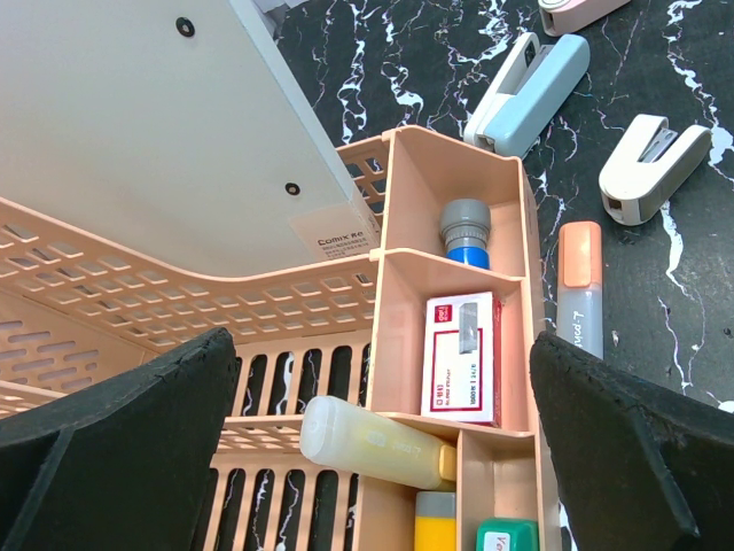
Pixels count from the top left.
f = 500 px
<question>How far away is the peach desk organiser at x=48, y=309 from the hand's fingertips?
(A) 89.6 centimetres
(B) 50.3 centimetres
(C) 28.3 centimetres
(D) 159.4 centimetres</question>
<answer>(C) 28.3 centimetres</answer>
